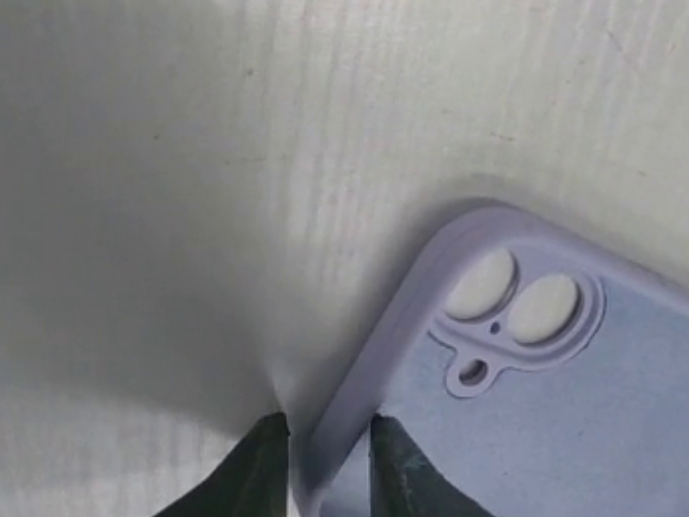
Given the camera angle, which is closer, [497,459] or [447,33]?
[447,33]

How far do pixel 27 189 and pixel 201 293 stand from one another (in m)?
0.03

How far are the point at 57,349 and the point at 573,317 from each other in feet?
0.32

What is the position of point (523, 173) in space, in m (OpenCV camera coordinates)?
(0.031, -0.014, 0.138)

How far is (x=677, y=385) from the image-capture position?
6.91 inches

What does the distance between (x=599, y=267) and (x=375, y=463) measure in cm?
6.0

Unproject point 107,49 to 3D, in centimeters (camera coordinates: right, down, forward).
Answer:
(-3.2, -2.8, 10.8)

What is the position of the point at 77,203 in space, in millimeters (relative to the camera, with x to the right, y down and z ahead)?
(-39, -8, 115)

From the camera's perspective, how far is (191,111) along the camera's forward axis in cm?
11.5

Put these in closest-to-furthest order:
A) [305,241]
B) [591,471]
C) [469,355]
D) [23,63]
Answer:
[23,63]
[305,241]
[469,355]
[591,471]

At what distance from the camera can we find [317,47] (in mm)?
117

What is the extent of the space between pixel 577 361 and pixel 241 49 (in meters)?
0.09

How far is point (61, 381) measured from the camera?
12.7 cm

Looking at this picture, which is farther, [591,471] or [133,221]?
[591,471]

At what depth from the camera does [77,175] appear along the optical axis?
114 millimetres

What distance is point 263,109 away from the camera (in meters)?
0.12

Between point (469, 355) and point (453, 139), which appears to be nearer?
point (453, 139)

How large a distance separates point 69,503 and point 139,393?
0.03 metres

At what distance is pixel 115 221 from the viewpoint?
0.388ft

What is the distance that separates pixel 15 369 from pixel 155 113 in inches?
1.85

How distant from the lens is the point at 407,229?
0.444ft

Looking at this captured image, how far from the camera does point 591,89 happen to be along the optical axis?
135mm

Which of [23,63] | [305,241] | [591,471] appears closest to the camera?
[23,63]
